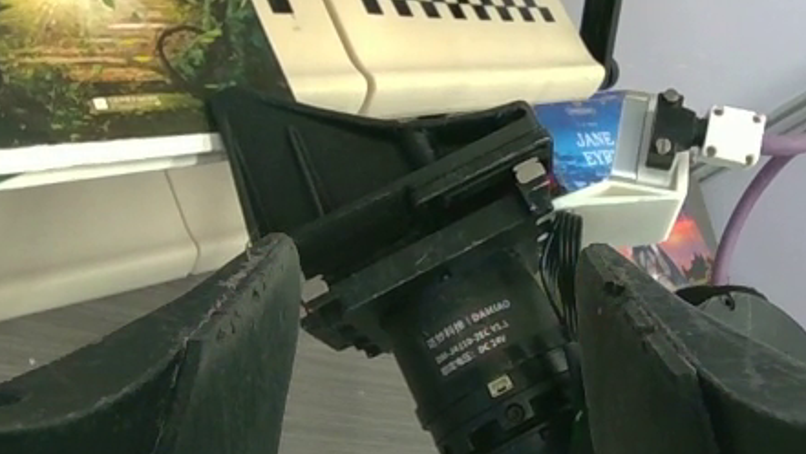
gripper advance needed to reach the green-and-gold book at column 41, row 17: 125 mm.
the green-and-gold book side relative to gripper (left/right): Left.
